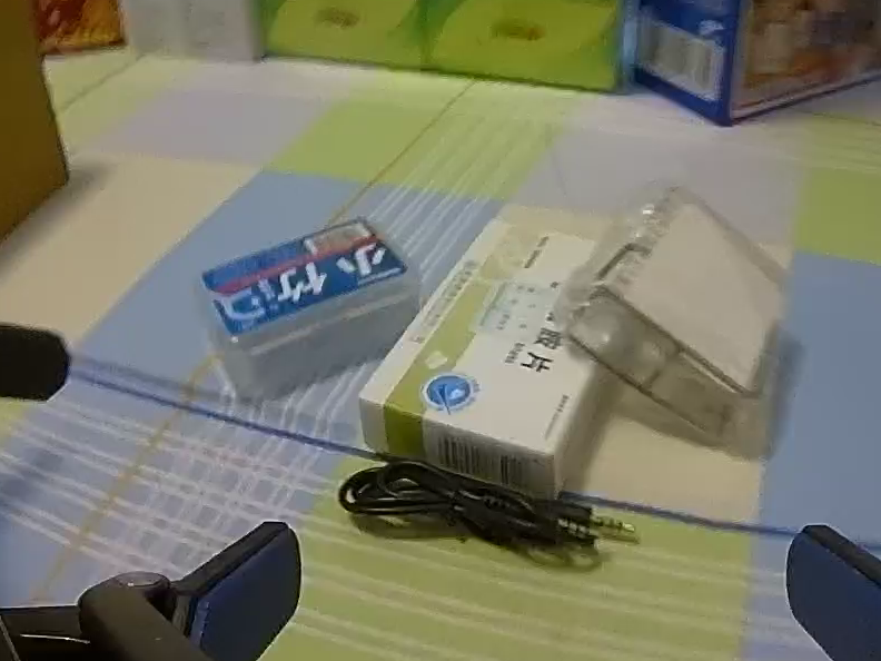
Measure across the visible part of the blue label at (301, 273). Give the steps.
Physical span ≈ 7.3 cm
Edges: (214, 306), (385, 242)
Span in pixels = √((385 - 214)² + (306 - 242)²) = 183 px
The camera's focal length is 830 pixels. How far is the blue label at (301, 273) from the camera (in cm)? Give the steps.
Depth = focal length × physical span / span in pixels = 830 × 7.3 / 183 = 33.1 cm
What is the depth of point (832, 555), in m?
0.109
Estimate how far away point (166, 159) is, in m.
0.452
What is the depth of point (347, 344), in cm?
31.7
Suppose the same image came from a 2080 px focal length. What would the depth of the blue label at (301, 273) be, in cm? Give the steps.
Depth = focal length × physical span / span in pixels = 2080 × 7.3 / 183 = 83.0 cm
